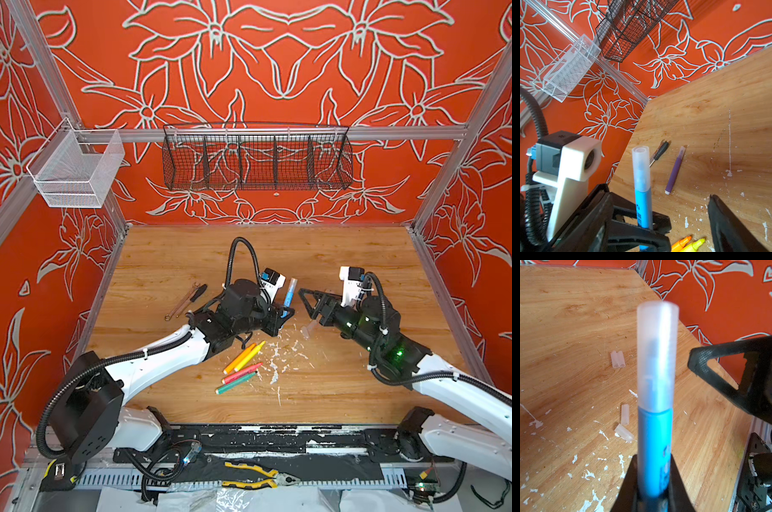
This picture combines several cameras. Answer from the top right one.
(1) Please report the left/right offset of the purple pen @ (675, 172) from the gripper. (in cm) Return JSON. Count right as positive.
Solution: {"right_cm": 4.5}
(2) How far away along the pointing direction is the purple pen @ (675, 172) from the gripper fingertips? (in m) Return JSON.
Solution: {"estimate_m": 0.240}
